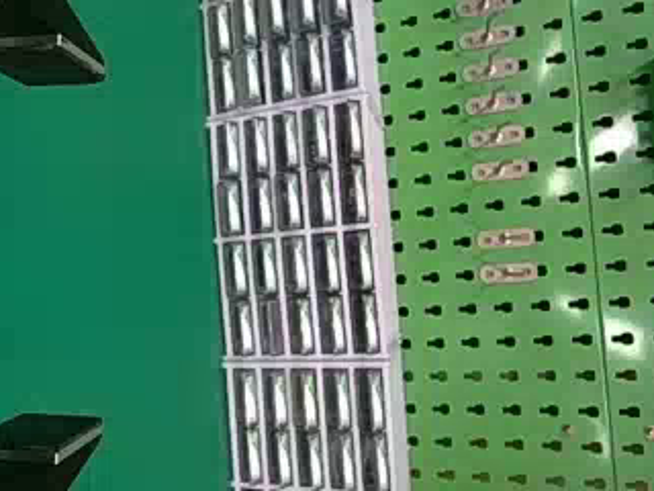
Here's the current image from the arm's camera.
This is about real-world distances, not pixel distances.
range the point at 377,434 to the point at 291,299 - 196mm.
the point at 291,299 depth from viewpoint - 569mm.
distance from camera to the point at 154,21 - 514mm.
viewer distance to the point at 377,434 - 534mm.
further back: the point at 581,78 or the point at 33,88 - The point at 581,78.
